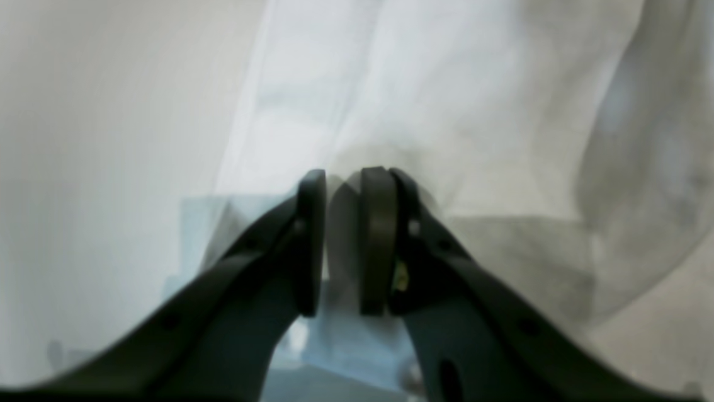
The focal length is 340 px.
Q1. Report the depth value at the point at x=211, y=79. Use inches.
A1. Estimated at 4.7 inches.

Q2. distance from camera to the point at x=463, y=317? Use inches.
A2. The point at x=463, y=317 sits about 2.7 inches away.

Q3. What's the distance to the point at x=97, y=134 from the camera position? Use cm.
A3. 12.0 centimeters.

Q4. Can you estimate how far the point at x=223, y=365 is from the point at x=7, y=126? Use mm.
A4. Roughly 124 millimeters.

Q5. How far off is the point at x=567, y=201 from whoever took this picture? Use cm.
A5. Its depth is about 12.7 centimeters.

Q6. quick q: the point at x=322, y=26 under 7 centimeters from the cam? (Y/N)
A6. N

